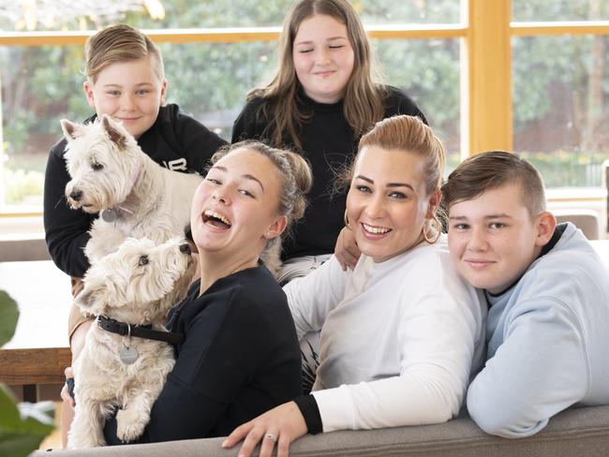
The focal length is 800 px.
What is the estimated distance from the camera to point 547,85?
5477mm

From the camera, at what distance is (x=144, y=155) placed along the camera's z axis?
8.13 ft

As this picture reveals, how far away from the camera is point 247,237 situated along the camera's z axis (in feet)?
6.01

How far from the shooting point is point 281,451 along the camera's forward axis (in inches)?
55.8

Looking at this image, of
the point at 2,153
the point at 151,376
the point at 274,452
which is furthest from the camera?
the point at 2,153

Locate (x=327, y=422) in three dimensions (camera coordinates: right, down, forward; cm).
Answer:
(4, 36, 149)

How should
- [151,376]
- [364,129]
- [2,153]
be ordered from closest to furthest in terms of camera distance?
[151,376], [364,129], [2,153]

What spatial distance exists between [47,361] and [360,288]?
3.12 ft

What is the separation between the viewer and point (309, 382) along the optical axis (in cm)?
213

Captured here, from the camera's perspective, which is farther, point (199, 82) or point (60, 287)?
point (199, 82)

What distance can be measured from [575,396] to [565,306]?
173 mm

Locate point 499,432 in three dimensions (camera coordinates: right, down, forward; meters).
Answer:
(0.36, 0.37, 1.46)

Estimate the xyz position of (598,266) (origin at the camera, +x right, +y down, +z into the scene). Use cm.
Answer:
(58, 8, 158)

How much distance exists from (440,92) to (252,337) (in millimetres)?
4107

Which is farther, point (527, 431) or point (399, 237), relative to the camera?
point (399, 237)

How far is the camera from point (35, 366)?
2.23 meters

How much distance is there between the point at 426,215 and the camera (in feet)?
6.20

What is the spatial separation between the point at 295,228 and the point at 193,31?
275 cm

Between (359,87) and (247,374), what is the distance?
150 cm

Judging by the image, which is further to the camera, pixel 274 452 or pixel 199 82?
pixel 199 82

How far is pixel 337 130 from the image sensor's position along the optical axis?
2842 millimetres

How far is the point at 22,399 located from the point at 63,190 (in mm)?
690

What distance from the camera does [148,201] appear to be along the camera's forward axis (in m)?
2.54
